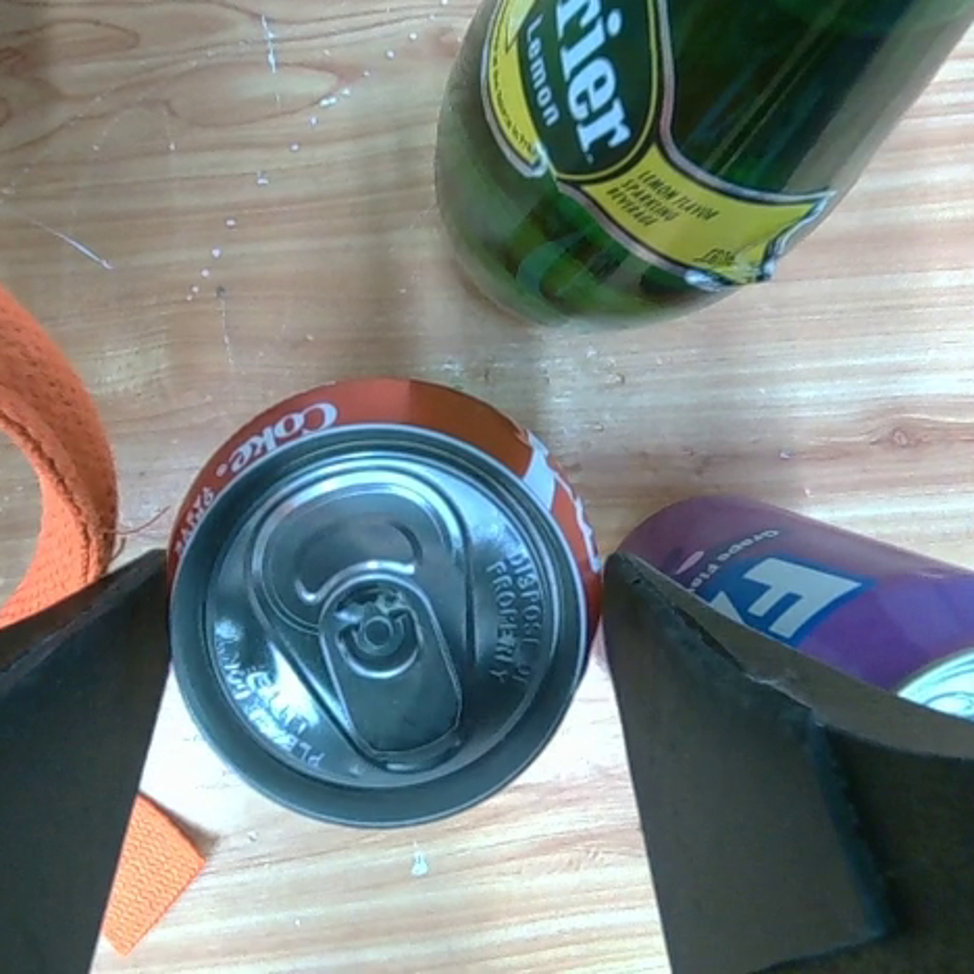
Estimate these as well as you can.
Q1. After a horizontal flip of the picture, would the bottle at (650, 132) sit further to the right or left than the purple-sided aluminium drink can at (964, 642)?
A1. right

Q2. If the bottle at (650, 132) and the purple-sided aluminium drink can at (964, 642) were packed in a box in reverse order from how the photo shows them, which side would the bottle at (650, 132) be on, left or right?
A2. right

